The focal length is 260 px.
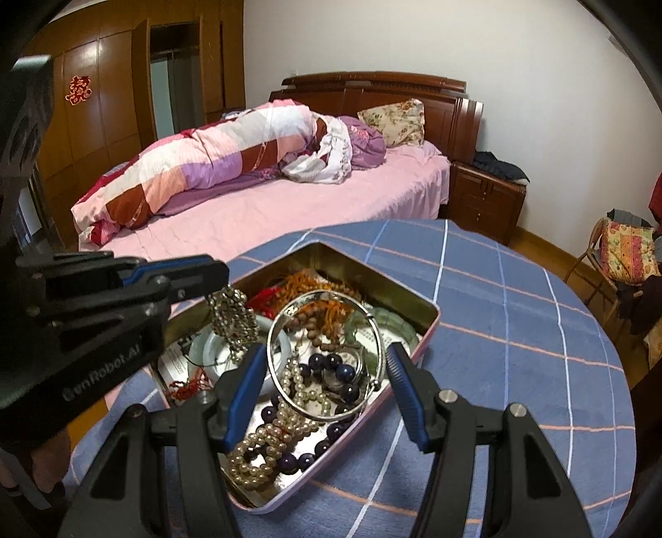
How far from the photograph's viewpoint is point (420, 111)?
1.350 m

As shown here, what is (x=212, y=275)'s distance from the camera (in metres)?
0.129

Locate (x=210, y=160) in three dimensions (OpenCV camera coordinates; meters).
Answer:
(-0.401, -0.439, 0.773)

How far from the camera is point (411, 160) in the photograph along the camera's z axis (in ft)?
4.269

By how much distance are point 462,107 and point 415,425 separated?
6.243 ft

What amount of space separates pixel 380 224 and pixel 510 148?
5.966 ft

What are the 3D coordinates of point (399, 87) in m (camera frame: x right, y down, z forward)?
(0.573, -1.463, 1.414)

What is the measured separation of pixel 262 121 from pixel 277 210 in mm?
401

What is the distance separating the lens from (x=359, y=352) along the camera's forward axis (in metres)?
0.184

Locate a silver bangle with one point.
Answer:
(325,352)

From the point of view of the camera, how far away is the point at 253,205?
78.2cm

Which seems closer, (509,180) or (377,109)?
(509,180)

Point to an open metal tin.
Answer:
(428, 319)

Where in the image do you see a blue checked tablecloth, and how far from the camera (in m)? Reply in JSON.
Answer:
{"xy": [517, 331], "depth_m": 0.214}

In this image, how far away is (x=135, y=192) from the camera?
2.124ft

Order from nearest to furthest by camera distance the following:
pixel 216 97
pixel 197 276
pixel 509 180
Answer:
pixel 197 276 < pixel 509 180 < pixel 216 97

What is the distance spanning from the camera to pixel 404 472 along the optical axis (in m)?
0.133

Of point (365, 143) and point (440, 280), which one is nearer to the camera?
point (440, 280)

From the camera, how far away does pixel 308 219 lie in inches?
27.61

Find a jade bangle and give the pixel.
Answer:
[215,352]

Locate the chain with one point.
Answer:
[232,319]

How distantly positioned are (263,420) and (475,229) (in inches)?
68.96
